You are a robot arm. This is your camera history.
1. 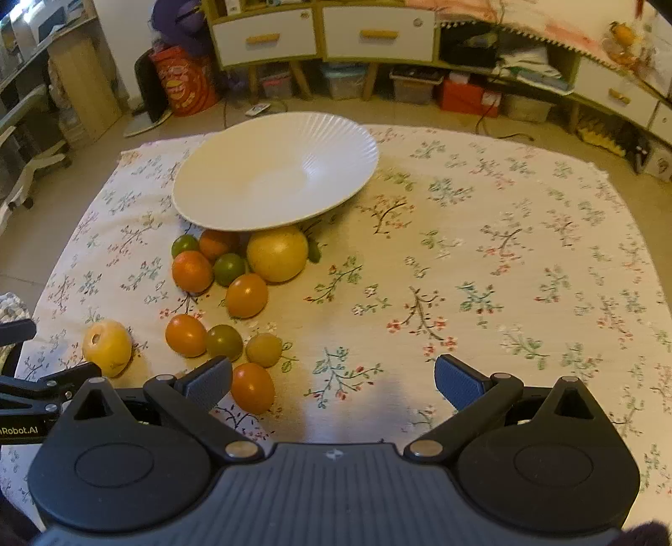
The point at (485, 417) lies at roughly 7 cm from the camera.
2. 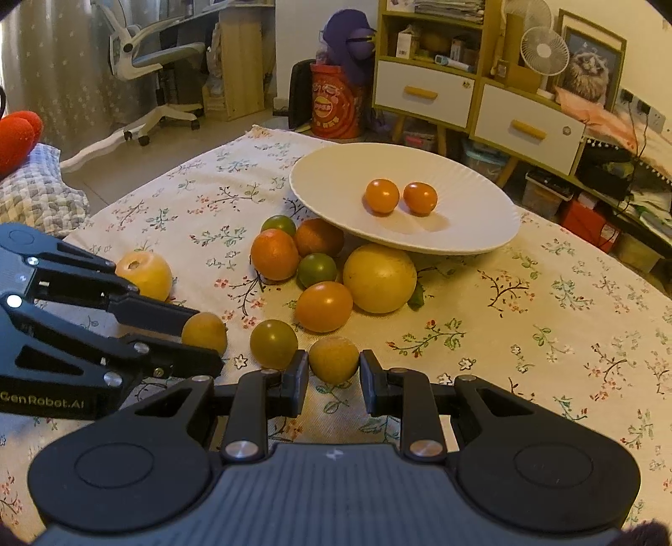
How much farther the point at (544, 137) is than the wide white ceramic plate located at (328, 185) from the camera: 46 cm.
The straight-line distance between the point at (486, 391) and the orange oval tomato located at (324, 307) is 12 cm.
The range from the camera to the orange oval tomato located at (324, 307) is 19 cm.
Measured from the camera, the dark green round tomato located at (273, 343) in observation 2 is 17 cm away.
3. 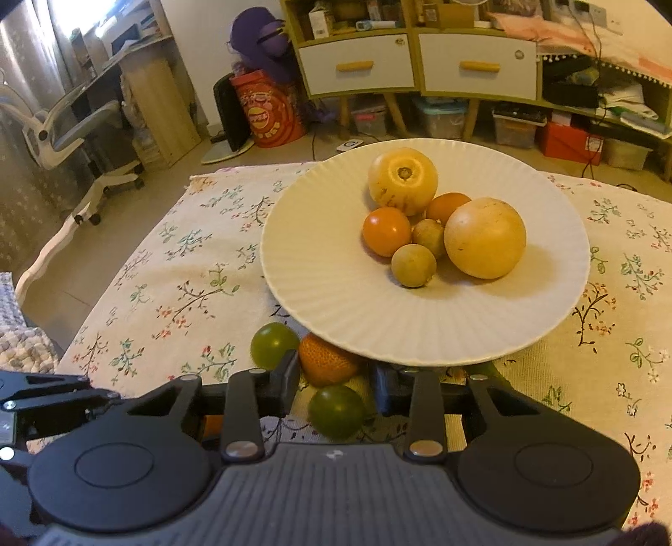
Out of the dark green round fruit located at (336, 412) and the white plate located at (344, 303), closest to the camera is the dark green round fruit.
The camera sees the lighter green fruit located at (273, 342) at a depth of 17 cm.
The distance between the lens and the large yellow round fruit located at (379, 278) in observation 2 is 20 cm.
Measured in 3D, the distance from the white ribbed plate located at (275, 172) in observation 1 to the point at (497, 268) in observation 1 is 25 cm.
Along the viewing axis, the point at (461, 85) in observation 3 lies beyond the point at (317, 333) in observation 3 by 61 cm.
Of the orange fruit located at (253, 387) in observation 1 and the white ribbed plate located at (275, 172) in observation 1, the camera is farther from the white ribbed plate.
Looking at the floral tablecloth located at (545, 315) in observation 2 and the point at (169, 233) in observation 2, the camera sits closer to the floral tablecloth located at (545, 315) in observation 2.
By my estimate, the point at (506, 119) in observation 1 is 93 cm from the camera.
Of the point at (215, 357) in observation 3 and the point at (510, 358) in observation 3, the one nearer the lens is the point at (510, 358) in observation 3.
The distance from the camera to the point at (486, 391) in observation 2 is 8 cm.
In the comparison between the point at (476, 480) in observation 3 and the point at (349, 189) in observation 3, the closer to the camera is the point at (476, 480) in observation 3.
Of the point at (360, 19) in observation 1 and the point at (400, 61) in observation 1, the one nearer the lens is the point at (360, 19) in observation 1.
